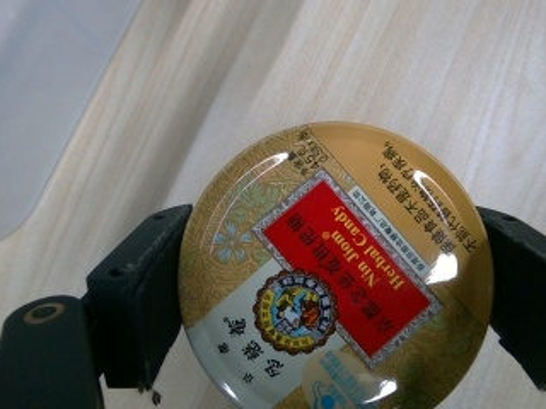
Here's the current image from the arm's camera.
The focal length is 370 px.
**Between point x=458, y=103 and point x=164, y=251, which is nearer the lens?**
point x=164, y=251

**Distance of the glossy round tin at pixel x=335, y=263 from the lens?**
0.075 meters

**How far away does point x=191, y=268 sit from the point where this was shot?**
0.078 meters

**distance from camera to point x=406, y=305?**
0.073 meters

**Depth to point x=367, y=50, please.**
0.149 meters

